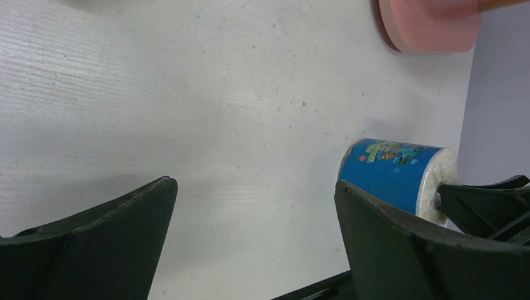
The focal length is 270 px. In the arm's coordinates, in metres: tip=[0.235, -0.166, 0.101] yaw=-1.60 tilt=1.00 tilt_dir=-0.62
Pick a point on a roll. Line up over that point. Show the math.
Roll: pixel (400, 171)
Spot straight below the gripper: (184, 164)
Error right in the image ≈ 0.221 m
Error up in the image ≈ -0.020 m
Image right, in the arm's axes = (cos(yaw), sin(yaw)) = (cos(-1.60), sin(-1.60)) = (-0.029, -1.000)
Image up, in the arm's axes = (-sin(yaw), cos(yaw)) = (1.000, -0.029)
Move = error right × image right + error up × image up = 0.221 × (-0.029, -1.000) + (-0.020) × (1.000, -0.029) = (-0.026, -0.220) m
Goal = tip + move = (0.235, -0.166) + (-0.026, -0.220) = (0.209, -0.386) m
Distance to move = √((-0.026)² + (-0.220)²) = 0.222 m
Lined up before moving (within 0.02 m)? 0.222 ≥ 0.02, so no
